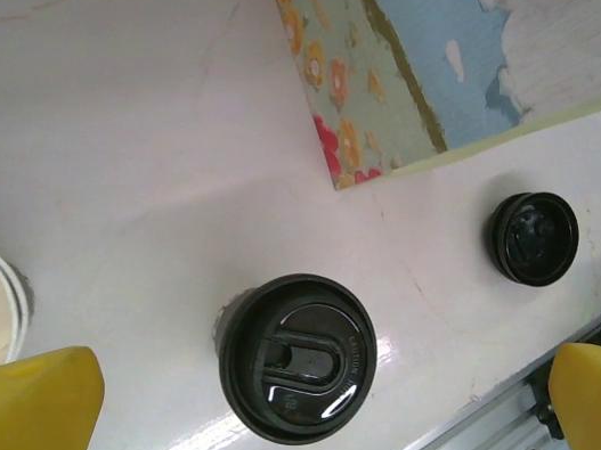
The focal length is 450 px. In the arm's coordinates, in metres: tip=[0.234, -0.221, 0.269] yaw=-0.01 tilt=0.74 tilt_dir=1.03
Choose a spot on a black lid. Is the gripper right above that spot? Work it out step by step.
Black lid: pixel (298, 356)
Spot straight below the gripper: (178, 307)
Error right in the picture ≈ 0.045 m
Error up in the picture ≈ -0.020 m
Picture right, in the arm's axes = (cos(yaw), sin(yaw)) = (cos(-0.01), sin(-0.01)) = (1.000, -0.010)
Picture up, in the arm's axes = (-sin(yaw), cos(yaw)) = (0.010, 1.000)
Move = error right · picture right + error up · picture up = 0.045 · (1.000, -0.010) + (-0.020) · (0.010, 1.000) = (0.045, -0.020) m
Target = tip + move = (0.234, -0.221) + (0.045, -0.020) = (0.279, -0.241) m
Length of the move = √(0.045² + (-0.020)²) = 0.049 m
Lined up (within 0.02 m)? 0.049 ≥ 0.02, so no
